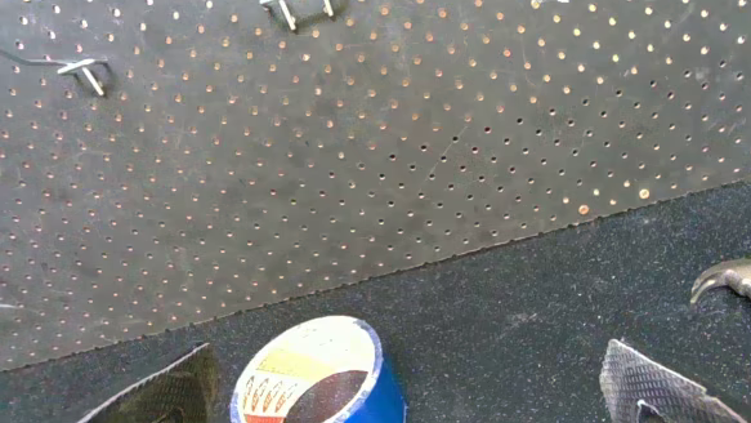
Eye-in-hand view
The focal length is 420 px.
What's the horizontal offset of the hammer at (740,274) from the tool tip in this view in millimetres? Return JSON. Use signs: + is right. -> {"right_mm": 197}
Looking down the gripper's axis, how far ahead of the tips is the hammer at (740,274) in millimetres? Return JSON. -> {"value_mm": 138}
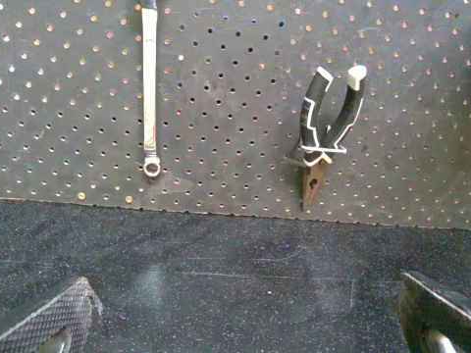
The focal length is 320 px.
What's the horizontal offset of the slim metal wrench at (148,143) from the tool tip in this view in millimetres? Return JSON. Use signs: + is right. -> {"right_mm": -106}
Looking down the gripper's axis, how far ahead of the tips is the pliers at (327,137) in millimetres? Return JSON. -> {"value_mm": 237}
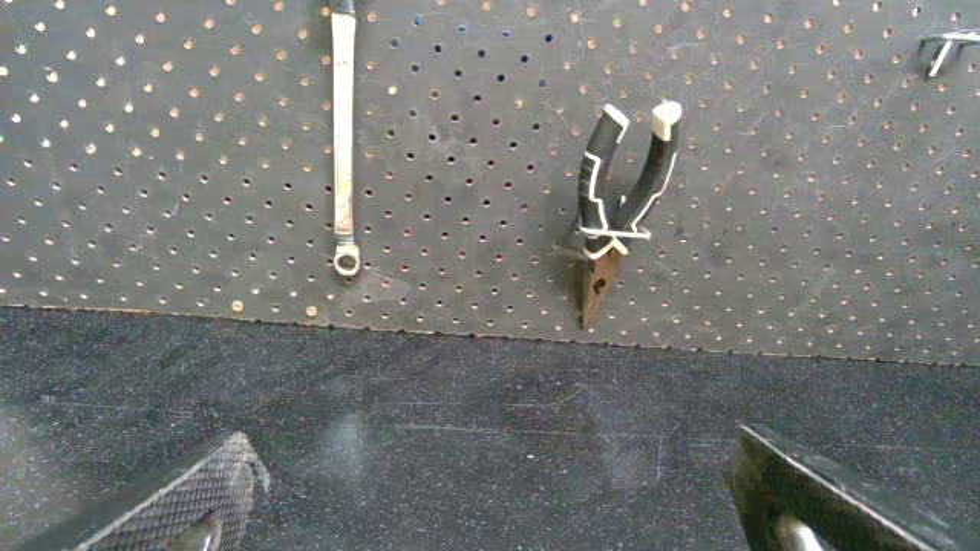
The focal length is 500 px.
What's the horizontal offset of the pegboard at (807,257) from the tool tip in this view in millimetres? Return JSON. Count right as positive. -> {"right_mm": 222}
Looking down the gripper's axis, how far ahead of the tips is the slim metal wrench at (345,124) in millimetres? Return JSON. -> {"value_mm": 235}
